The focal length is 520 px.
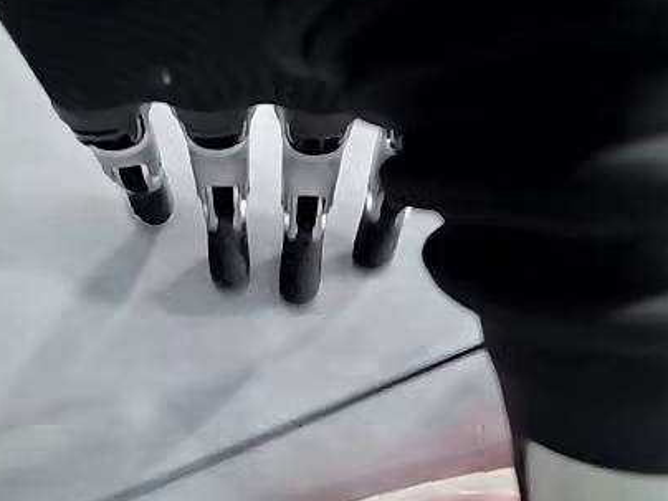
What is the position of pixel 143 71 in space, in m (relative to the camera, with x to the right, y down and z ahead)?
(-0.031, -0.029, 0.086)

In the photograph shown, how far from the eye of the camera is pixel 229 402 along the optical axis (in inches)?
8.96

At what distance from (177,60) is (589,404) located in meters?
0.075

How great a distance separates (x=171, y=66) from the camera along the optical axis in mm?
84

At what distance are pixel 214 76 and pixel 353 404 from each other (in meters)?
0.175

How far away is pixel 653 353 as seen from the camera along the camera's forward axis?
0.059 metres

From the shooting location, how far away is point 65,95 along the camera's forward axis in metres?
0.096

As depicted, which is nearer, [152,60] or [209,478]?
[152,60]

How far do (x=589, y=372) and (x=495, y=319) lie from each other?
0.012 metres

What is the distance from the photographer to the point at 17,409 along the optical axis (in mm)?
229

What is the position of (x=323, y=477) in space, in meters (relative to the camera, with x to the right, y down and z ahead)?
(-0.005, 0.113, 0.246)

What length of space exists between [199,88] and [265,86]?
0.012 meters

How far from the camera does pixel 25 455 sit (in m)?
0.242

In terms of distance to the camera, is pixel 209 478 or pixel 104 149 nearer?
pixel 104 149

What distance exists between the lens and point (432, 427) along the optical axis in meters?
0.234

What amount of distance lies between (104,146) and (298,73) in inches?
2.77

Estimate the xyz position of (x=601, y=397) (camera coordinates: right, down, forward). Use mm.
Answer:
(32, 18, 65)

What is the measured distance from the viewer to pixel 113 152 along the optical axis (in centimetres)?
13.0

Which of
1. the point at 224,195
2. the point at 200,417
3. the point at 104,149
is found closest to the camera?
the point at 104,149

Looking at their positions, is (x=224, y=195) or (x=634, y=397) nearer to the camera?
(x=634, y=397)

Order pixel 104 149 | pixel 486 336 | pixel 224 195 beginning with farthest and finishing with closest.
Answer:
pixel 224 195 → pixel 104 149 → pixel 486 336

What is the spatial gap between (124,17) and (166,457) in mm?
222

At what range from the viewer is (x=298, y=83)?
84 millimetres
